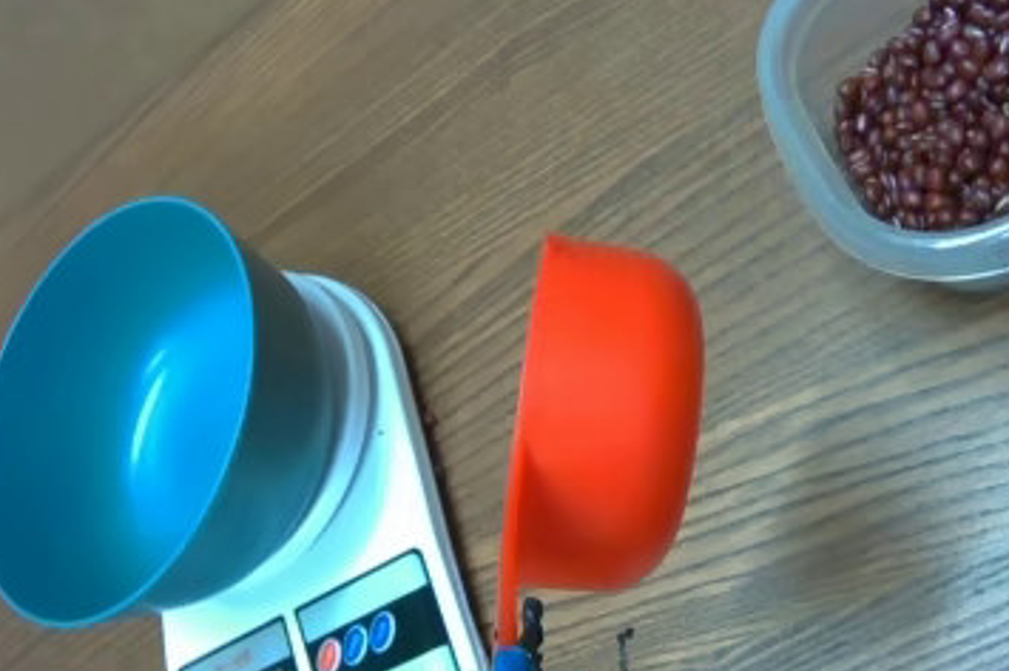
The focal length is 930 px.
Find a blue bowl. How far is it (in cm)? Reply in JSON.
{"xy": [154, 439], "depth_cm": 42.6}
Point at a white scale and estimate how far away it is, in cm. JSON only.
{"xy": [336, 629], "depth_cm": 36.7}
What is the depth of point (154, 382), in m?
0.43
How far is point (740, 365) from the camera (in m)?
0.33
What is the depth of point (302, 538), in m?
0.36
